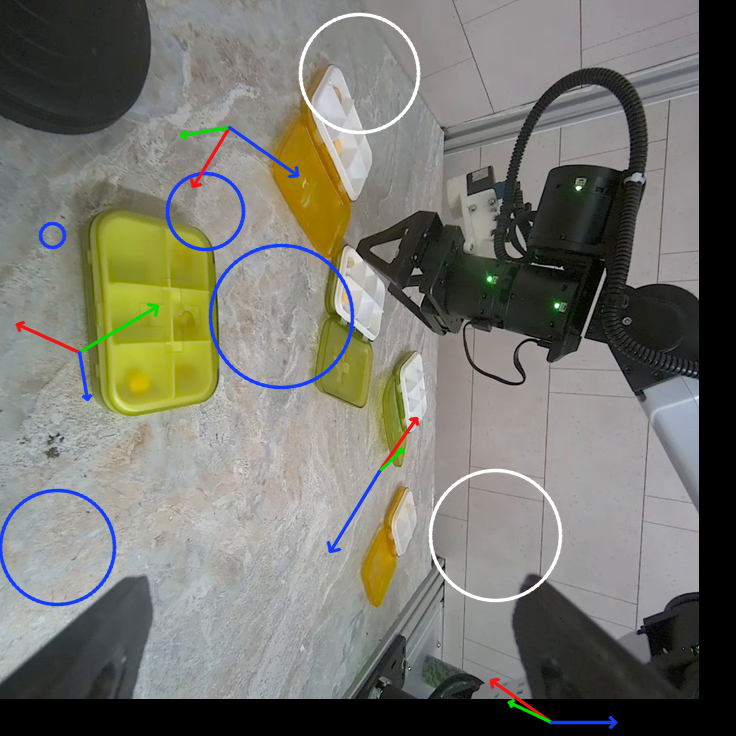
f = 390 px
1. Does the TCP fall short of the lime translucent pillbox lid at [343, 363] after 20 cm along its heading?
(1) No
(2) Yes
2
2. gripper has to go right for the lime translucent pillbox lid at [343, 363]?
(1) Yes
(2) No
1
